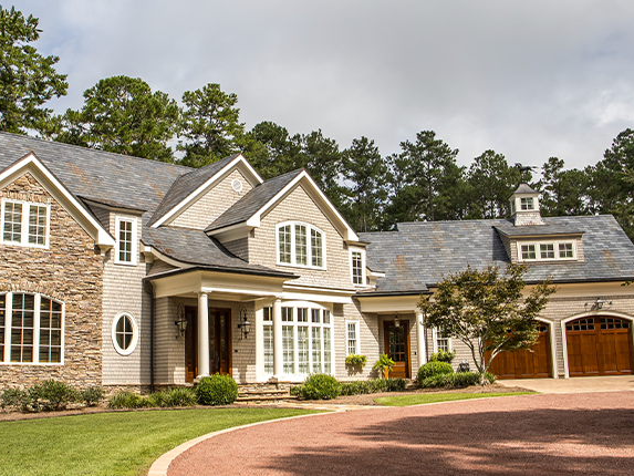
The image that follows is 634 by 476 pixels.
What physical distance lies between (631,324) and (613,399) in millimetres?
13569

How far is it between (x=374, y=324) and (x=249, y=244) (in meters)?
7.16

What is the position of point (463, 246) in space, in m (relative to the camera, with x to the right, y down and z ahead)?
(6.35, 0.36, 32.20)

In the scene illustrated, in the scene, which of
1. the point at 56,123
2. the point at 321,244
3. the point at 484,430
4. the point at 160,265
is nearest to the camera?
the point at 484,430

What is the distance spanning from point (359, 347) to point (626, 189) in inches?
1586

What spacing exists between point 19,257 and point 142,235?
4484 millimetres

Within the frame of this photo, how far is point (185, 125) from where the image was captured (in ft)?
145

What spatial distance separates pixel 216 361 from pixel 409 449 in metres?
12.9

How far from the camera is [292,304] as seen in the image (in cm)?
2263

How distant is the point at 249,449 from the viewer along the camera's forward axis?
9.34m

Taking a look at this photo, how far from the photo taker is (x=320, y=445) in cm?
978

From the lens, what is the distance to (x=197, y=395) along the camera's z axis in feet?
59.7

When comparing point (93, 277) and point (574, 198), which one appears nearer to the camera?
point (93, 277)

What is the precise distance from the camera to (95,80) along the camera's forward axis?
133 feet

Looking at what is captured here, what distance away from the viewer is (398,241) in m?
32.0

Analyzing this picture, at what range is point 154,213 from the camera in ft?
75.4

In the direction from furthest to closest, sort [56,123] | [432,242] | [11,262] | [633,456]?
[56,123]
[432,242]
[11,262]
[633,456]

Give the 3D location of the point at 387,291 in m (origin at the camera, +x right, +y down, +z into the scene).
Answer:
(2.58, 1.98, 26.85)

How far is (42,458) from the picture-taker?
8.69m

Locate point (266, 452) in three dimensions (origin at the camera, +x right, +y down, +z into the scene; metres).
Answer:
(-0.65, 2.73, 9.16)

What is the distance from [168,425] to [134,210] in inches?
363

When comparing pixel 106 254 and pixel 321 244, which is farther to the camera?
pixel 321 244
